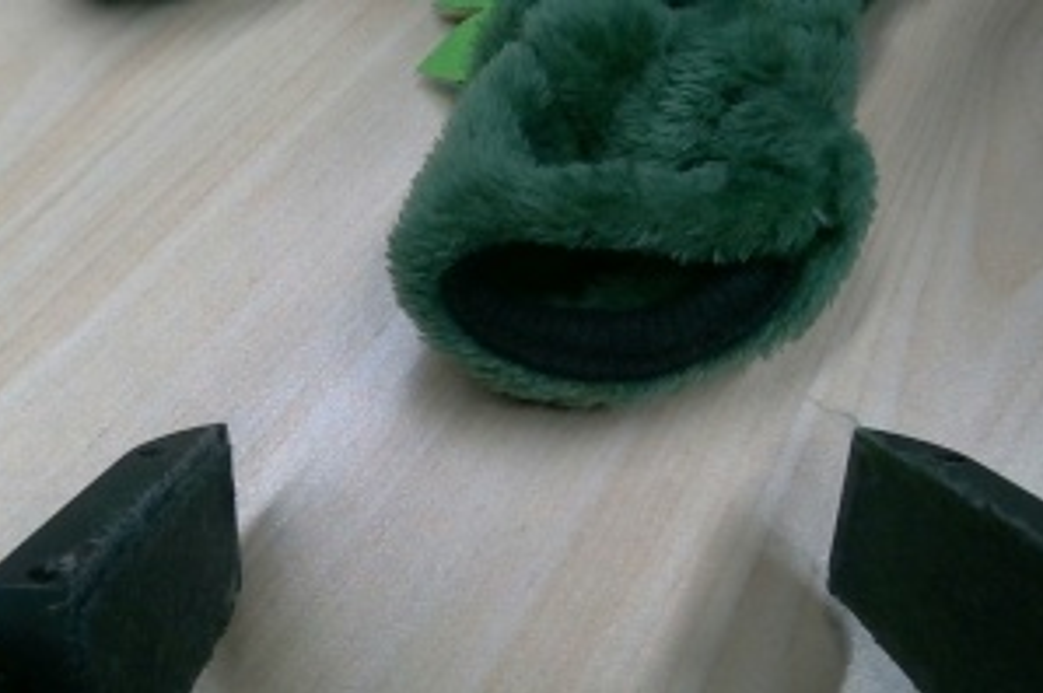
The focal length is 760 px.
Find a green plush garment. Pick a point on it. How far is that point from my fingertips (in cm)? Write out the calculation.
Where the fingertips would meet: at (534, 470), depth ≈ 11.4 cm
Green plush garment: at (635, 211), depth ≈ 9.6 cm
Ahead = object depth − fingertip depth = 9.6 − 11.4 = -1.8 cm
Right of the fingertips ≈ 1.1 cm
Down from the fingertips ≈ -3.4 cm
Total distance = √(ahead² + right² + down²) = √((-1.8)² + 1.1² + (-3.4)²) = 4.0 cm
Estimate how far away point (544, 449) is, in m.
0.11
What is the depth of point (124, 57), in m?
0.14
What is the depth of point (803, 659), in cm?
10.1
